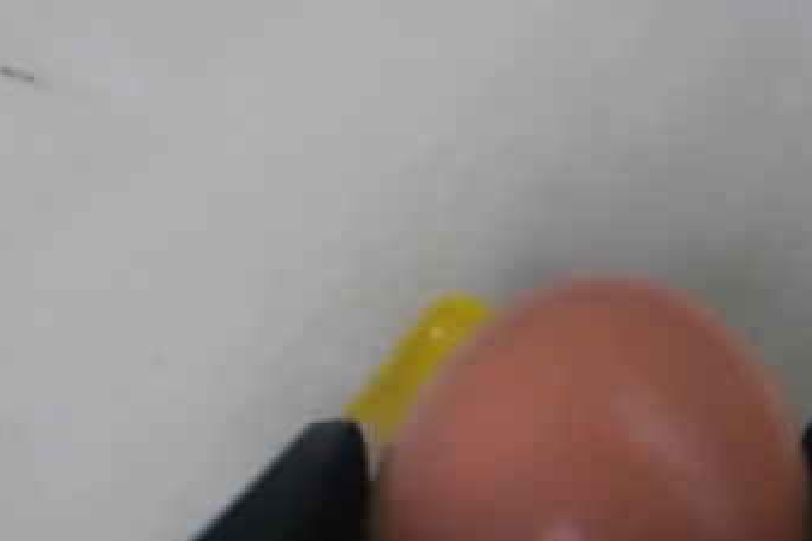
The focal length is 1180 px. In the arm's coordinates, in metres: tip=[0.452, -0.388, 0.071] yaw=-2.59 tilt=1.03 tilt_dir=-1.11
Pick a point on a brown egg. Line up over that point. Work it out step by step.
Brown egg: pixel (589, 515)
Where the gripper would land: (584, 512)
Offset right in the picture ~ -0.003 m
Offset up in the picture ~ -0.011 m
Picture right, in the arm's axes = (cos(yaw), sin(yaw)) = (cos(-2.59), sin(-2.59)) = (-0.852, -0.524)
Picture up, in the arm's axes = (-sin(yaw), cos(yaw)) = (0.524, -0.852)
Move = offset right * picture right + offset up * picture up = -0.003 * (-0.852, -0.524) + (-0.011) * (0.524, -0.852) = (-0.003, 0.011) m
Goal = tip + move = (0.452, -0.388) + (-0.003, 0.011) = (0.449, -0.377) m
Length of the move = sqrt((-0.003)**2 + 0.011**2) = 0.011 m
Lined up before the move (within 0.02 m)? 0.011 < 0.02, so yes
